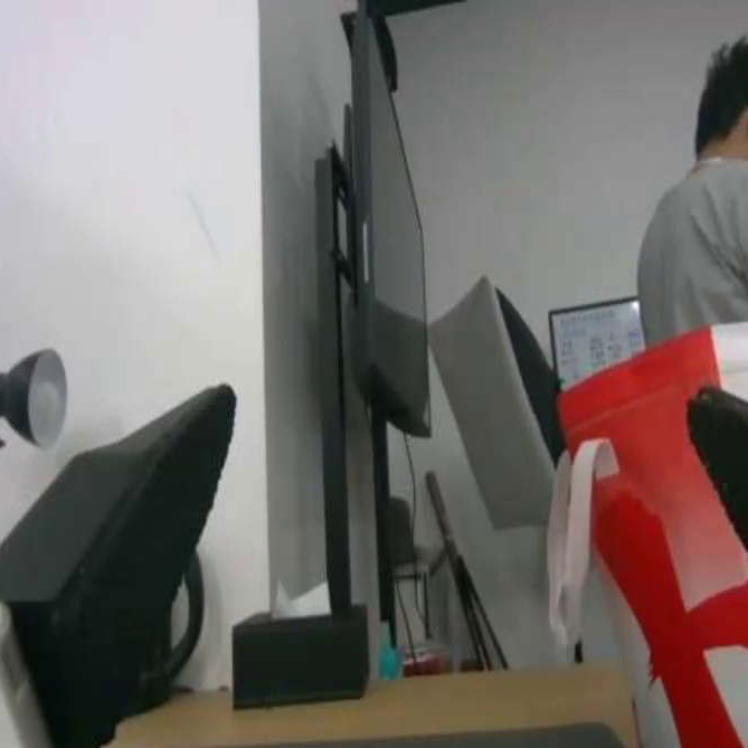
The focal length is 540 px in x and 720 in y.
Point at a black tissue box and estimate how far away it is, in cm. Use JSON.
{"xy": [289, 661], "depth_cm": 83.2}
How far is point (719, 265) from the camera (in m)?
1.094
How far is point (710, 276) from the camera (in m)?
1.103
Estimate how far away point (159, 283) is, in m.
1.085
